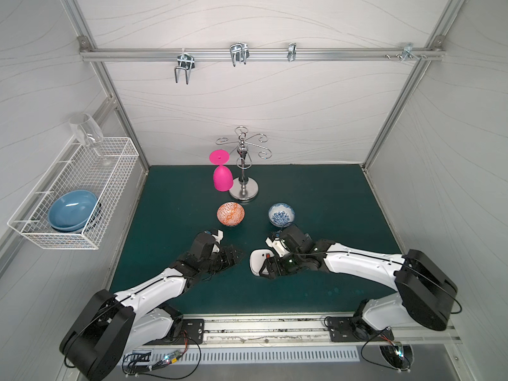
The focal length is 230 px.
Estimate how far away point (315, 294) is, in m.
0.826
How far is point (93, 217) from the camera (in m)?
0.583
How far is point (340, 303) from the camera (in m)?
0.821
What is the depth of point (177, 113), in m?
1.019
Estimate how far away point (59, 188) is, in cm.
64.9
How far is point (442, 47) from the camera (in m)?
0.792
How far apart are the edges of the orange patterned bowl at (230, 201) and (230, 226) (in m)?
0.109
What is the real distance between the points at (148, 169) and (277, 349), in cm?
100.5
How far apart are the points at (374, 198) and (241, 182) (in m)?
0.644
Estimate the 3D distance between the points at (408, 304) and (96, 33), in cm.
116.9
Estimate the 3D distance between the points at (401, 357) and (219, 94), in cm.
111.6
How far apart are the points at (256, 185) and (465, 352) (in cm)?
91.7
